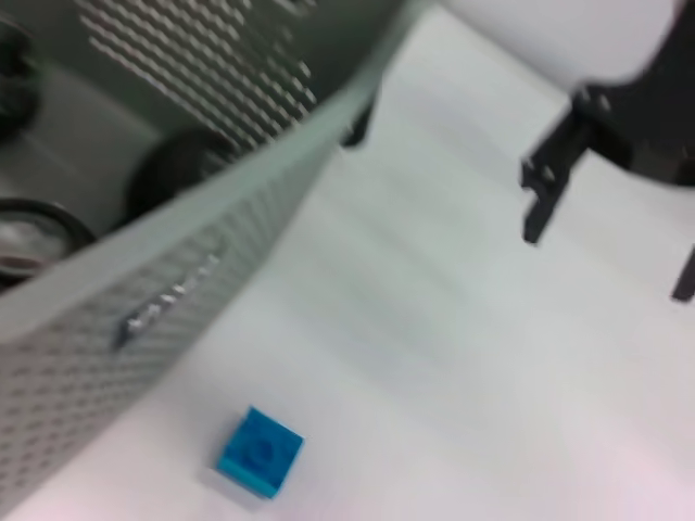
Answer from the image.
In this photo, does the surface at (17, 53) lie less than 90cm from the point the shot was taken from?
Yes

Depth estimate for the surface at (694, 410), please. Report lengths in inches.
20in

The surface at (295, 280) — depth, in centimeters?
41cm

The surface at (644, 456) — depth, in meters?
0.44m

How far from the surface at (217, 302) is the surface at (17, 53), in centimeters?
20cm

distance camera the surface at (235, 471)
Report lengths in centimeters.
30cm

